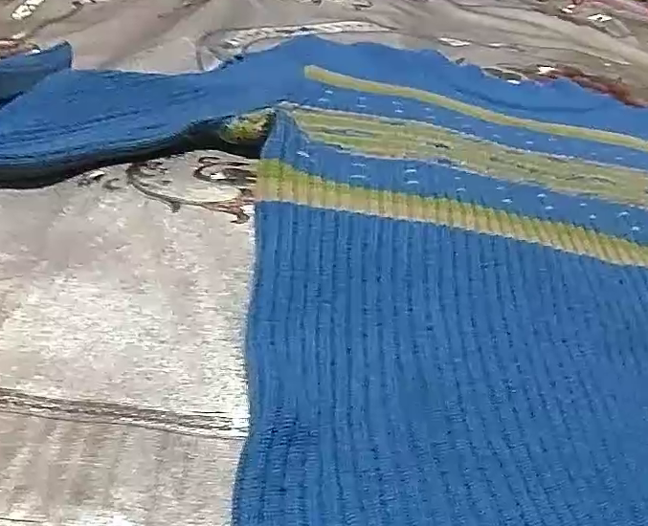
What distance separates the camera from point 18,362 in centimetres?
21.7

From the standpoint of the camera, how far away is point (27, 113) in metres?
0.342

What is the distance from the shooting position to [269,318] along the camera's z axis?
0.234 metres

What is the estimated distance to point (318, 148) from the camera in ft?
1.020

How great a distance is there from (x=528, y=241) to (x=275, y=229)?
103 millimetres

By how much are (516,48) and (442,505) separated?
21.78 inches

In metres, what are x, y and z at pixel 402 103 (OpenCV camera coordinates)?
(0.040, -0.085, 0.371)

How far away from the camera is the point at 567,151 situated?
375 mm

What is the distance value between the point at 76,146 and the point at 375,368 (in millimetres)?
181

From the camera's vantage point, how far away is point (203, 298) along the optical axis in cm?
24.6

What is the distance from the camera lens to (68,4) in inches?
25.24

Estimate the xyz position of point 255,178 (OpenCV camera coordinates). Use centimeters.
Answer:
(-2.7, -3.5, 28.7)

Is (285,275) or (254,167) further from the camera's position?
(254,167)

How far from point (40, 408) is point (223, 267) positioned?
0.281ft

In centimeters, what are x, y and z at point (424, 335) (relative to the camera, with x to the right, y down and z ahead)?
(3.3, 2.3, 23.4)

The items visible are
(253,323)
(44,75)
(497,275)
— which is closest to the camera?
(253,323)

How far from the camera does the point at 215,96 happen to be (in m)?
0.361

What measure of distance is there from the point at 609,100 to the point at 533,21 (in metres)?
0.287

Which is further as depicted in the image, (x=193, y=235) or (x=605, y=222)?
(x=605, y=222)

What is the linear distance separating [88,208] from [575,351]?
0.200 metres

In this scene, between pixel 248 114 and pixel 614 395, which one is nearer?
pixel 614 395

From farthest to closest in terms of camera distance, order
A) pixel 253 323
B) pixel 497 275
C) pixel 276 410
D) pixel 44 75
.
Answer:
pixel 44 75 > pixel 497 275 > pixel 253 323 > pixel 276 410

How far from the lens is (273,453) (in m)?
0.188
